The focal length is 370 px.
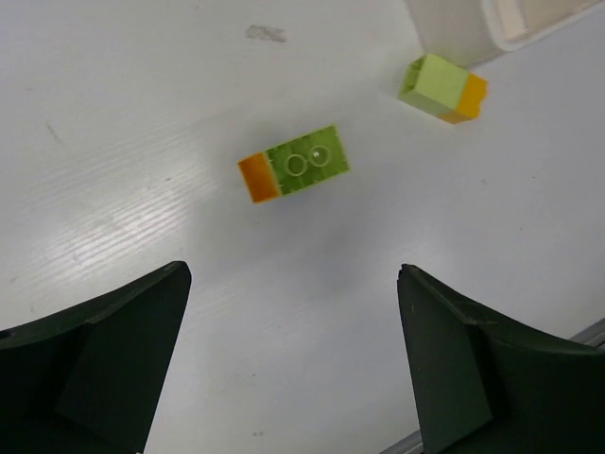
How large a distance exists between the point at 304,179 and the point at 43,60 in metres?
0.206

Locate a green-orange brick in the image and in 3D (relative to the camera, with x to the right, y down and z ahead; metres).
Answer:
(293,165), at (-0.006, -0.039, 0.227)

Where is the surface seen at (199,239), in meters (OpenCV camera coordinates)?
(-0.082, 0.007, 0.296)

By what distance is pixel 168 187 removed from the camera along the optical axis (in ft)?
0.941

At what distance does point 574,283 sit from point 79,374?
1.442 ft

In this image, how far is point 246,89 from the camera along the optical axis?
0.946 feet

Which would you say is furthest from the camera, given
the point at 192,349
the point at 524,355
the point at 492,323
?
the point at 192,349

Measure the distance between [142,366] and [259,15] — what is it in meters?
0.269

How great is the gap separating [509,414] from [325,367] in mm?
283

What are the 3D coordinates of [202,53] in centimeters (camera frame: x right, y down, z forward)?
(-7.5, -13.4, 27.9)

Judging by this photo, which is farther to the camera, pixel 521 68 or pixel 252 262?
pixel 521 68

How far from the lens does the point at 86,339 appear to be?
0.082m

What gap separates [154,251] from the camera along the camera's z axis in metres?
0.291

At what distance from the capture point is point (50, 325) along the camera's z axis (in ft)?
0.274

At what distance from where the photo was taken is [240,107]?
0.289m

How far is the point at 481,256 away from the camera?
13.74 inches

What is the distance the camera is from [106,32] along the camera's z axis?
0.265 meters

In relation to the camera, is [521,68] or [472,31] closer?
[472,31]
